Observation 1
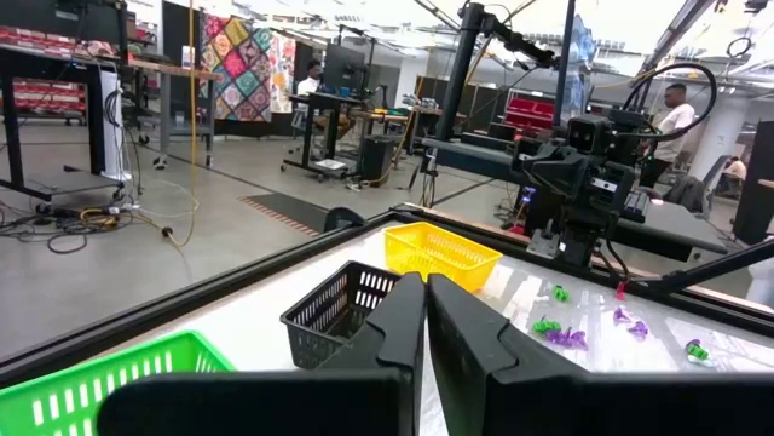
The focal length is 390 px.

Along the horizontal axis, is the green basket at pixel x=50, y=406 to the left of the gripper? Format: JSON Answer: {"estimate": true}
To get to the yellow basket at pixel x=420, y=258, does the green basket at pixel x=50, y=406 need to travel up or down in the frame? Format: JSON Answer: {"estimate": "up"}
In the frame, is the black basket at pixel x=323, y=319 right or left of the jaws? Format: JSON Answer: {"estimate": "left"}
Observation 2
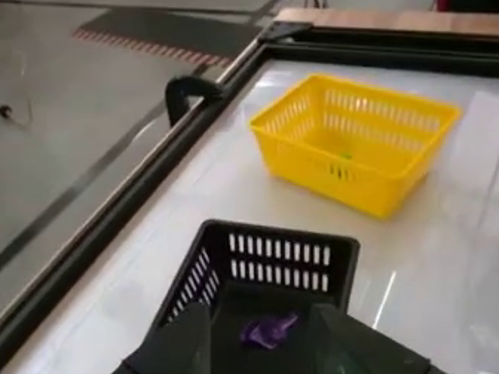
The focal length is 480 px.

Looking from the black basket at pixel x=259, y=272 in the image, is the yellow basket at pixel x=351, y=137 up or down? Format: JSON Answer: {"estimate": "up"}
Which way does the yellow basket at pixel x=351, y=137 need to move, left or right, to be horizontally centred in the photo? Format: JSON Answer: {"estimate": "left"}
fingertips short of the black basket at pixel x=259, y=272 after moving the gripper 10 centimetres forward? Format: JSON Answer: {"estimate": true}
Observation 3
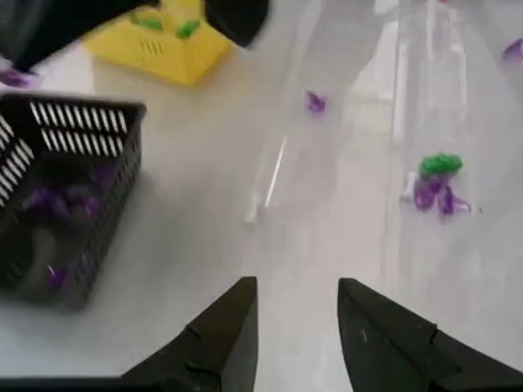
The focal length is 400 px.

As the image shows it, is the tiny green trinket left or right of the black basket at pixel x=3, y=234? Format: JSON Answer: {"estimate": "right"}
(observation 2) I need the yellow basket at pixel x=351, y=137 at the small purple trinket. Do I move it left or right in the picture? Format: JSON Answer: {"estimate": "left"}
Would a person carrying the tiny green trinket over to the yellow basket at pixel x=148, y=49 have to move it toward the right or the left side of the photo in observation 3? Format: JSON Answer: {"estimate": "left"}
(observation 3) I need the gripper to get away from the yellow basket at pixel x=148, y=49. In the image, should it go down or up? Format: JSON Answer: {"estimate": "down"}
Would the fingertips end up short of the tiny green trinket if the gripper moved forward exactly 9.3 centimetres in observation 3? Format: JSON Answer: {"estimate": true}
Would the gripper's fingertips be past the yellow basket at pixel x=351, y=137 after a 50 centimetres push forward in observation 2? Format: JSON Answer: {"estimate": true}
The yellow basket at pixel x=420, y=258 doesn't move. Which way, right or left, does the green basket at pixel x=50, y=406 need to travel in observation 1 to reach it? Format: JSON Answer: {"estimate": "right"}
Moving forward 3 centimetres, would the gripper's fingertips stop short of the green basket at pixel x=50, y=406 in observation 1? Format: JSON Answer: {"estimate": true}
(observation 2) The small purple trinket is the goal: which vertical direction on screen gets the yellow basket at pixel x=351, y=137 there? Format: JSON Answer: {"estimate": "down"}
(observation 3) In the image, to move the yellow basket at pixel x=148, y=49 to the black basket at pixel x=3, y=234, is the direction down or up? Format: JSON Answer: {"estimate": "down"}
